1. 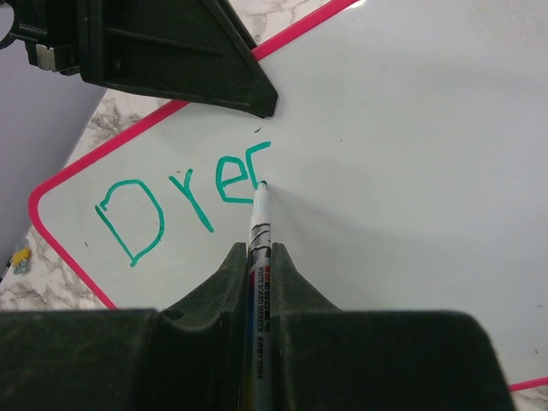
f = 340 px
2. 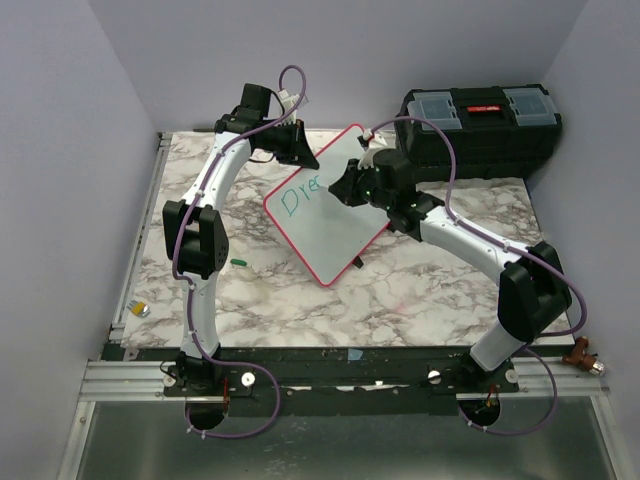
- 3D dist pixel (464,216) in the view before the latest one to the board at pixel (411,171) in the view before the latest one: 39mm
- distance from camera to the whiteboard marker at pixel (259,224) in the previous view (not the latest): 149mm
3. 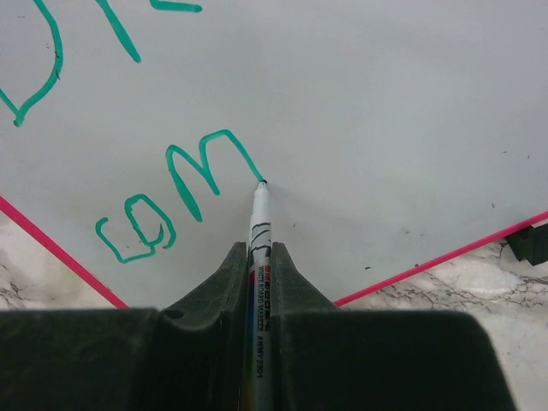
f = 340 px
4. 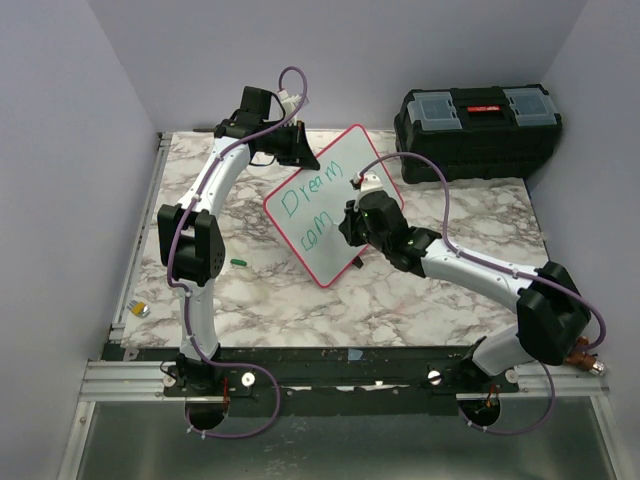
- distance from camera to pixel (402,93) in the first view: 163mm
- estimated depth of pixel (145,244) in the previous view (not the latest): 200mm
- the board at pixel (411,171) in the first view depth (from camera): 178mm
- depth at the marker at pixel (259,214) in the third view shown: 157mm
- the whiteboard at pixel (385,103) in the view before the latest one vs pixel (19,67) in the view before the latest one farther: The whiteboard at pixel (385,103) in the view before the latest one
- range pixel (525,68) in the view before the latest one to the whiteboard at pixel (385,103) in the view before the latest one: 76mm
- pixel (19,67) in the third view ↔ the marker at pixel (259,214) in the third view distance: 120mm
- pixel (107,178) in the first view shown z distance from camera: 194mm
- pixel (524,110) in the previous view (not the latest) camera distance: 188mm
